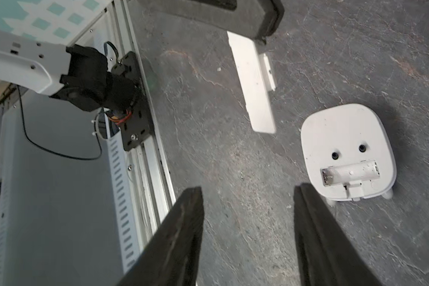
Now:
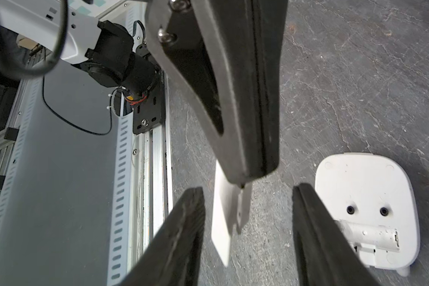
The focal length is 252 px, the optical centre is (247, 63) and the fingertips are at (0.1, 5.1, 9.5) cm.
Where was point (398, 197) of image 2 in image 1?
[372, 134]
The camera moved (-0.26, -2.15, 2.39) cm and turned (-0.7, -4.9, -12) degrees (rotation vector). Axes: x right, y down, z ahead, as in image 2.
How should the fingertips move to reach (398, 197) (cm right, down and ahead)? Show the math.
In image 1: (372, 134)
Lens distortion: small, but non-square pixels can throw off triangulation
Depth ≈ 23.3 cm
Right of the camera ≈ 14.0 cm
Down from the camera ≈ 11.6 cm
From the fingertips = (right, down, depth) - fingertips = (14.0, 11.6, 23.3) - (0.1, 5.1, 9.5) = (13.9, 6.5, 13.8) cm
Between the fingers? no
